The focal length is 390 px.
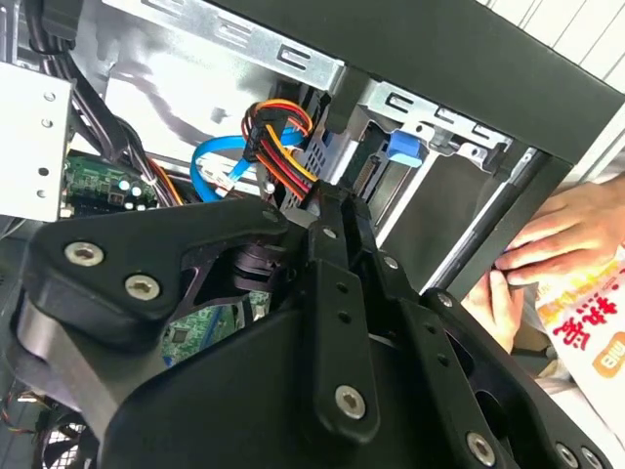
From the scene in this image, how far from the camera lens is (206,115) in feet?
1.008

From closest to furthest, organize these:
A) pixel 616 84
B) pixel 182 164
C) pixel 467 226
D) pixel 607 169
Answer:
pixel 467 226
pixel 182 164
pixel 616 84
pixel 607 169

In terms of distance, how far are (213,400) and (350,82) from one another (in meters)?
0.122

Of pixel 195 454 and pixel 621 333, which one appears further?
pixel 621 333

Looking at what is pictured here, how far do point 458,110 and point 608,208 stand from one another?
372mm

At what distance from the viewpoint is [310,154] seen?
0.763ft

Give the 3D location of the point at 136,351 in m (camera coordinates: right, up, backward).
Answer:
(-0.031, -0.021, -0.068)

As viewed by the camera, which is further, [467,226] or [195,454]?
[467,226]

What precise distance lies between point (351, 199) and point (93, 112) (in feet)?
0.393

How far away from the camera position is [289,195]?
0.247 meters

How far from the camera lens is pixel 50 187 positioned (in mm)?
150

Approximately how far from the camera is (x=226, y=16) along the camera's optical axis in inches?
4.80

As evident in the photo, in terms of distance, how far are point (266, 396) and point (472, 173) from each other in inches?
8.01

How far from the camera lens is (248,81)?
0.299 metres

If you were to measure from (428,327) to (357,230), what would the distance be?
0.051 metres

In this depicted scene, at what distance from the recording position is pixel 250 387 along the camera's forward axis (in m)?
0.066

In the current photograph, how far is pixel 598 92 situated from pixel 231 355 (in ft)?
0.627

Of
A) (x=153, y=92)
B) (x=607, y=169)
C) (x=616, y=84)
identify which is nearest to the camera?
(x=153, y=92)

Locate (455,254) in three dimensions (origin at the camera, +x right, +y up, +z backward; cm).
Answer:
(8.2, -1.2, -21.8)

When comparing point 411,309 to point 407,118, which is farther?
point 407,118

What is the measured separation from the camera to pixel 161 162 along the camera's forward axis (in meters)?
0.315

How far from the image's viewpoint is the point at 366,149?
0.622ft

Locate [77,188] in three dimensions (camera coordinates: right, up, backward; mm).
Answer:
(-181, 35, -299)
